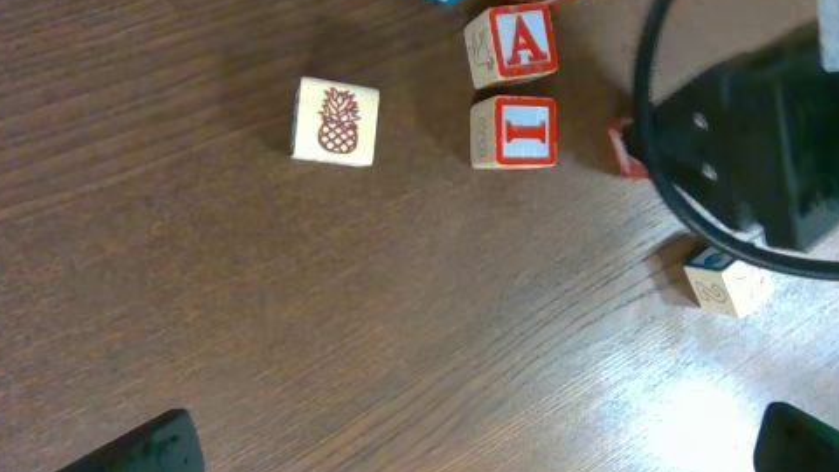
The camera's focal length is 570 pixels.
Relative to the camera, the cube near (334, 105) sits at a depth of 22.1 centimetres.
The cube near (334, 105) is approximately 3.0 centimetres in width.
